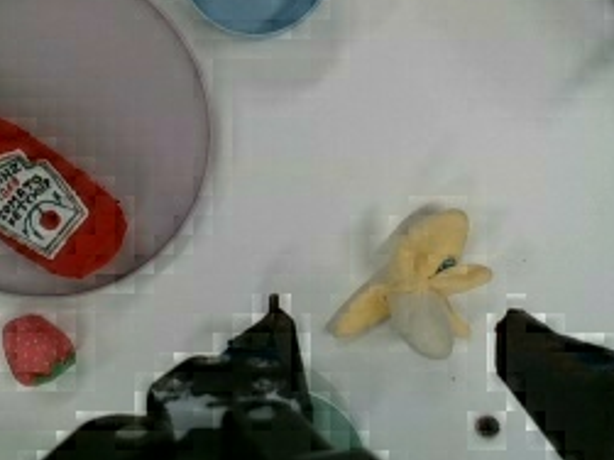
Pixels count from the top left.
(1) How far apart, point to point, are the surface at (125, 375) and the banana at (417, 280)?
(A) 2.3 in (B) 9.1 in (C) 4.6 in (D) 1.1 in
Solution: (B)
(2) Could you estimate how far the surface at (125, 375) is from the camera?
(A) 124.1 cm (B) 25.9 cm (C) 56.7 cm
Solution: (C)
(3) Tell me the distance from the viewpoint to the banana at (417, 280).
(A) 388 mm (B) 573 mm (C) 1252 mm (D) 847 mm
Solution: (B)
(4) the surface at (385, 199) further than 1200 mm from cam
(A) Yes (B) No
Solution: (B)
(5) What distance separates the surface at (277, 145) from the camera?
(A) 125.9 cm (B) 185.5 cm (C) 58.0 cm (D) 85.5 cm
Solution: (C)
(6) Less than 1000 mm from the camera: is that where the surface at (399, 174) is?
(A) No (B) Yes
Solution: (B)
